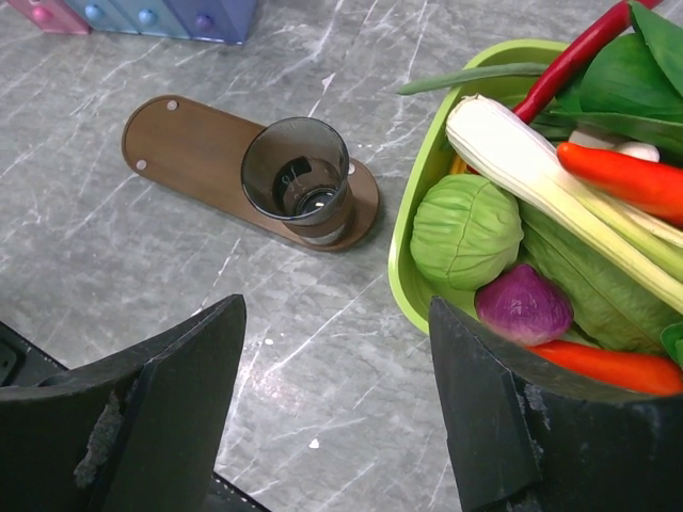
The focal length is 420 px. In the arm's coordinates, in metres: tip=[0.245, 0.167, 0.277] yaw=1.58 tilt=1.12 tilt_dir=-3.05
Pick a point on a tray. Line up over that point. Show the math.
Tray: pixel (413, 292)
Going straight down, the gripper lands at: (393, 337)
Error right in the picture: about 0.022 m
Error up in the picture: about 0.034 m
Picture right, in the arm's axes = (cos(yaw), sin(yaw)) = (cos(1.58), sin(1.58)) = (-0.009, 1.000)
Picture up, in the arm's axes = (-sin(yaw), cos(yaw)) = (-1.000, -0.009)
Move = error right * picture right + error up * picture up = 0.022 * (-0.009, 1.000) + 0.034 * (-1.000, -0.009) = (-0.034, 0.022) m
New position = tip + move = (0.245, 0.167) + (-0.034, 0.022) = (0.211, 0.189) m
Length of the move = sqrt((-0.034)^2 + 0.022^2) = 0.040 m
Lined up before moving (within 0.02 m)? 0.040 >= 0.02, so no
